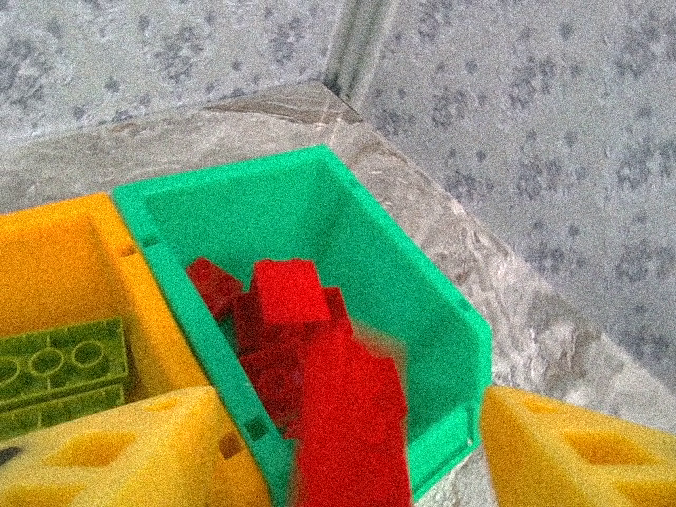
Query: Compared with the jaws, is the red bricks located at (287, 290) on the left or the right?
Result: Left
